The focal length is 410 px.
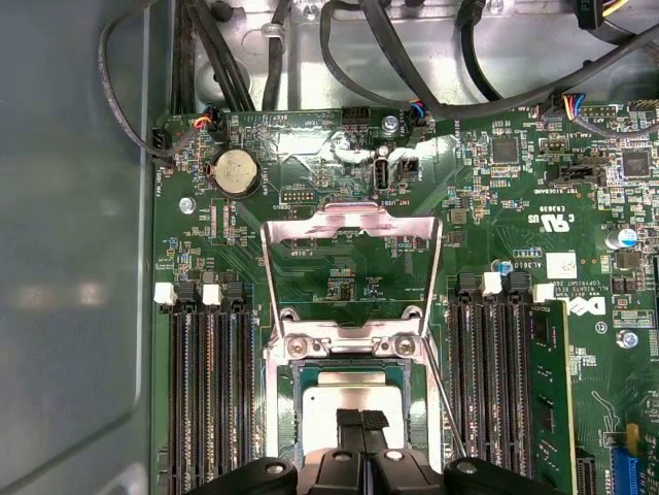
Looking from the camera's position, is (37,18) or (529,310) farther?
(529,310)

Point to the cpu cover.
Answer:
(350, 219)

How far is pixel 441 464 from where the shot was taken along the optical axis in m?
0.17

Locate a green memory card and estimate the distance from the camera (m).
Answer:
[551, 392], 0.155 m

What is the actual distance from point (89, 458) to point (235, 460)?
0.06m

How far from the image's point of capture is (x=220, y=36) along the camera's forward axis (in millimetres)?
203

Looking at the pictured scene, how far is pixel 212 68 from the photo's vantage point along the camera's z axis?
208 mm

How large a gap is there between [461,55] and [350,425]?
0.589ft

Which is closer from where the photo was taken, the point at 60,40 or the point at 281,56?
the point at 60,40

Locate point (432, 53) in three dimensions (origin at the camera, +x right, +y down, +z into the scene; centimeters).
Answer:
(5.3, -10.0, 20.3)

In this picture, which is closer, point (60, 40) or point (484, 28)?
point (60, 40)

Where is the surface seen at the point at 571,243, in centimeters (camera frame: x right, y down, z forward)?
(10.9, -0.4, 18.1)

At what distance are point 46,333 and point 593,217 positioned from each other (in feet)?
0.71

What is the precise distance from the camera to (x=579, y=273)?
17.9 centimetres

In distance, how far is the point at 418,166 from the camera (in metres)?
0.18

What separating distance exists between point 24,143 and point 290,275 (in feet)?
0.35

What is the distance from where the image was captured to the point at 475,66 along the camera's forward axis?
0.19 meters

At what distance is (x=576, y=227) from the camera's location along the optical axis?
0.18 m

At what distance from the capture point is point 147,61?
0.610 feet
